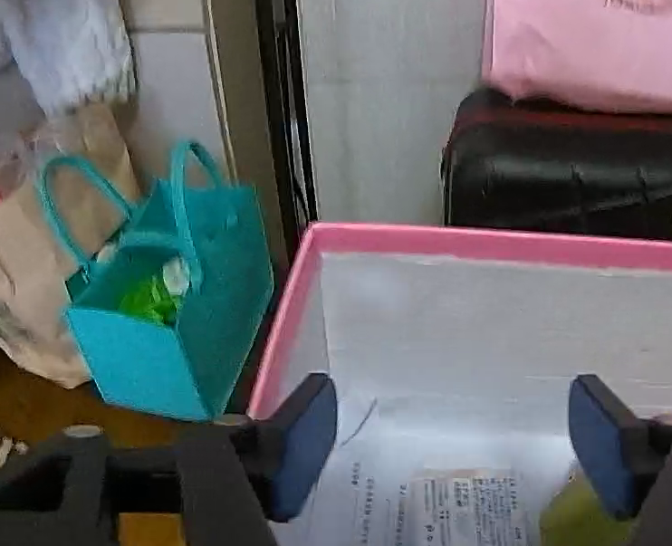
- Taking the spot at x=568, y=491 as the reference, how far behind it is the spot at x=26, y=172 in depth, in metres? Round it.
- 0.67 m
- Taking the spot at x=451, y=263 as the reference, how far behind it is the spot at x=325, y=204 in depth, in metres? Round it.
- 0.81 m
- Taking the spot at x=327, y=512 as the reference, how far behind it is the spot at x=143, y=121 in depth, in metres? Round it.
- 0.84 m
- How far away does the spot at x=549, y=33 sit from the point where this was shot, in metres? Round it.
- 0.65 m
